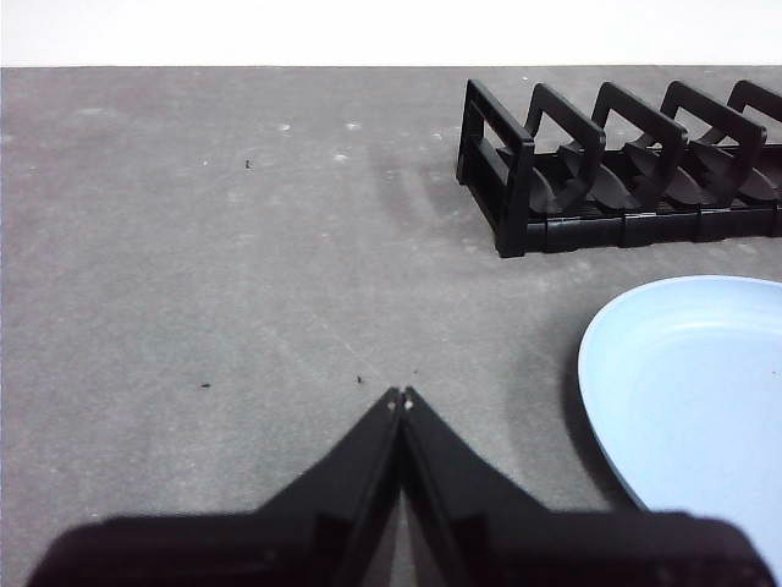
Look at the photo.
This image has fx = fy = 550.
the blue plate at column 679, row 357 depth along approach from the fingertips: 14.4 cm
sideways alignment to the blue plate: Right: 14.4 cm
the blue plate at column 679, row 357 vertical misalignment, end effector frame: Down: 6.0 cm
